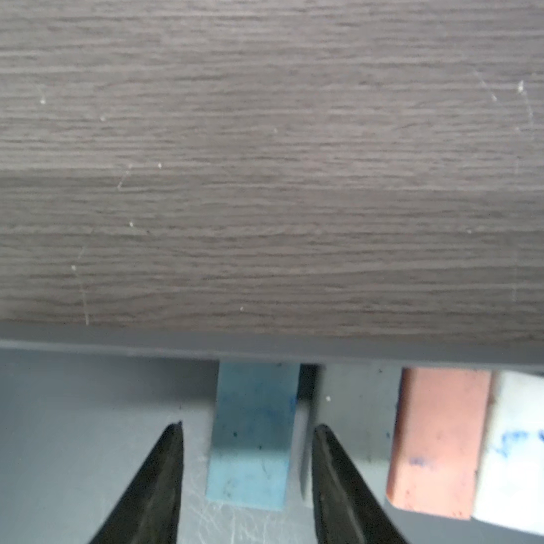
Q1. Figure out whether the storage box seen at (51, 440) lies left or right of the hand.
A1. Left.

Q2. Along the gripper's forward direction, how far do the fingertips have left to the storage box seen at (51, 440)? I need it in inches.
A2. 0.4 in.

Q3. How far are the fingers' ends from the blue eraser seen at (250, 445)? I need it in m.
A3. 0.008 m.

